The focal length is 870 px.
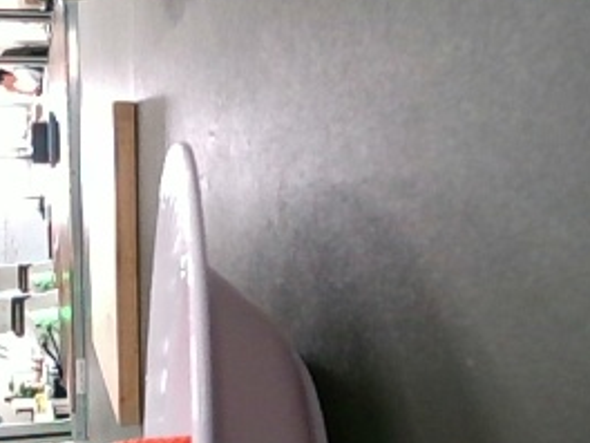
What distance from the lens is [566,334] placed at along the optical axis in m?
0.12

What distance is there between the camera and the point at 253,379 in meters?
0.18

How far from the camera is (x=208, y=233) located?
35.8 centimetres

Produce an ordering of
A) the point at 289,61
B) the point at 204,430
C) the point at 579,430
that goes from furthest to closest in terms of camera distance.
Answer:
the point at 289,61 → the point at 204,430 → the point at 579,430

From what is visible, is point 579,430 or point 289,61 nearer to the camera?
point 579,430

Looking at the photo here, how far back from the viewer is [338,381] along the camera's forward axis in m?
0.21

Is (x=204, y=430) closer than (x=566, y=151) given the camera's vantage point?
No

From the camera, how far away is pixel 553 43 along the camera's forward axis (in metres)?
0.12

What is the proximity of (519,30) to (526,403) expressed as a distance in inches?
2.23

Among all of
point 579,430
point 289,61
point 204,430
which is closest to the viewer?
point 579,430

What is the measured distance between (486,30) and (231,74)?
18.5cm

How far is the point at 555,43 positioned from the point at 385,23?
0.201 ft

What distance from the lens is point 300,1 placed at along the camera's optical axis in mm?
236

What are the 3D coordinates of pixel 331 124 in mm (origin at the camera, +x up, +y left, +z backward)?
(24, -9, -213)

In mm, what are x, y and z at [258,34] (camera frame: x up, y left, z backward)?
(60, 12, -278)

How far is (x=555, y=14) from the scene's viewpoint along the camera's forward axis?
0.12m

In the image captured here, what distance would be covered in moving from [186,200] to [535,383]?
0.326ft

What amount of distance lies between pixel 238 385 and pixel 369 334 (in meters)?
0.03

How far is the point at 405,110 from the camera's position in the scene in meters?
0.17

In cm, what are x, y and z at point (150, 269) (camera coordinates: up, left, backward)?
(-3.2, 9.6, -57.1)

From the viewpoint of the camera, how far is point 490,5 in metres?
0.14
